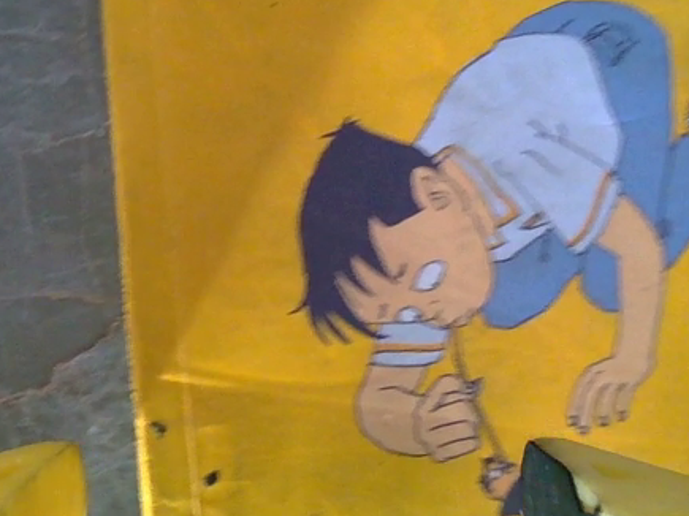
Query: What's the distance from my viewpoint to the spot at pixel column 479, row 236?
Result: About 0.111 m.
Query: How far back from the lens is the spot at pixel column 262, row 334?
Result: About 0.102 m.
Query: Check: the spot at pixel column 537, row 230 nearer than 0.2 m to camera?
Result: Yes.
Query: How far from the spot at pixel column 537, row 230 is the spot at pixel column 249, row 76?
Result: About 0.057 m.
